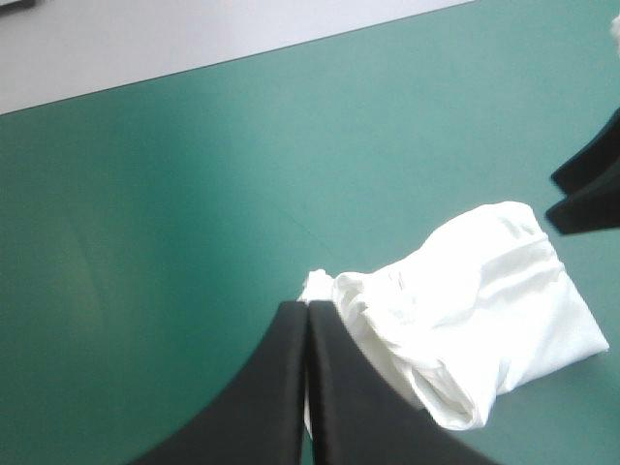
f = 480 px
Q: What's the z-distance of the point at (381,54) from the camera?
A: 24.7 inches
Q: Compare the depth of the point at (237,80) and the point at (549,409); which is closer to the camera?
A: the point at (549,409)
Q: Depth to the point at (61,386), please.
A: 17.6 inches
